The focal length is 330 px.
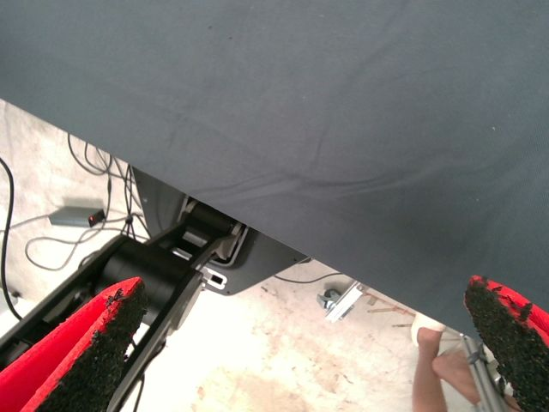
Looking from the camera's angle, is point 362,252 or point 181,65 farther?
point 362,252

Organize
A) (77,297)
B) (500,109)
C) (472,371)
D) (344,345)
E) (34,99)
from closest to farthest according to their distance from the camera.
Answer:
(500,109) < (34,99) < (77,297) < (472,371) < (344,345)

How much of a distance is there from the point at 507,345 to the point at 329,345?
1.46 metres

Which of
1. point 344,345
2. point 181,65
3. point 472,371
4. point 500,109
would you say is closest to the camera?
point 500,109

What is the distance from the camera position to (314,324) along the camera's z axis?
138.1cm

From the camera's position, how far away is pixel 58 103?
28.4 cm

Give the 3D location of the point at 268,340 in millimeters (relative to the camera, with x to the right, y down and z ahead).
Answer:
(-52, 616, 1457)

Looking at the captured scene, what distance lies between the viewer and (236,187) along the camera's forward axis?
11.42 inches

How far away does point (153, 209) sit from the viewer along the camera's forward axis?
988 mm

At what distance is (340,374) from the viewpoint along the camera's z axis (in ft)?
4.78

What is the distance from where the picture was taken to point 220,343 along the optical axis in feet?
4.93

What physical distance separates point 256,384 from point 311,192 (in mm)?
1543

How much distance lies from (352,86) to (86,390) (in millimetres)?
234

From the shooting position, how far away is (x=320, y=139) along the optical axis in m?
0.26

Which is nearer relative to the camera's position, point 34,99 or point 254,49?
point 254,49

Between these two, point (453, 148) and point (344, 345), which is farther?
point (344, 345)

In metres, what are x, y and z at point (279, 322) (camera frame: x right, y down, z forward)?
(-0.002, 0.519, 1.413)

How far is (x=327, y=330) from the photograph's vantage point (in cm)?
138.0

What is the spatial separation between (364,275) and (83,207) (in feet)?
4.55

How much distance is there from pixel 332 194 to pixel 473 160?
0.361 ft

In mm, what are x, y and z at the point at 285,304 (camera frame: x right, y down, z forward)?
(23, 429, 1373)

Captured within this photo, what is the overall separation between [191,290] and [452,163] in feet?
1.60

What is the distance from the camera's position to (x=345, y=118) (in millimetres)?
252
